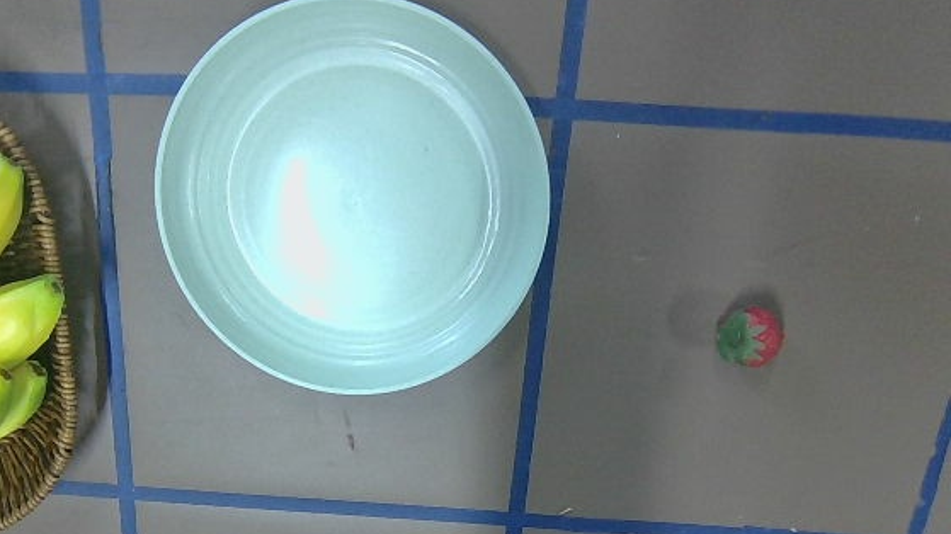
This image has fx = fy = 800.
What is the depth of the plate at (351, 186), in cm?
39.7
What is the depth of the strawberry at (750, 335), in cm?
41.3
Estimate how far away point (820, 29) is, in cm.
38.3
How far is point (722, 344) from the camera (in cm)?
42.7
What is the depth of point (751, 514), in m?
0.473
